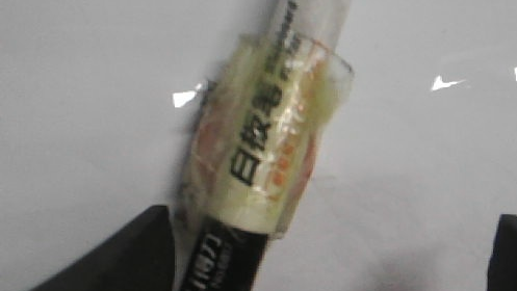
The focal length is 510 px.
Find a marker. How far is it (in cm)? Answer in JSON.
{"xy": [248, 184], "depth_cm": 10.3}
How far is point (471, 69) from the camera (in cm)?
15.0
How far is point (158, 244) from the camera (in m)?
0.104
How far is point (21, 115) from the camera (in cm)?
11.1
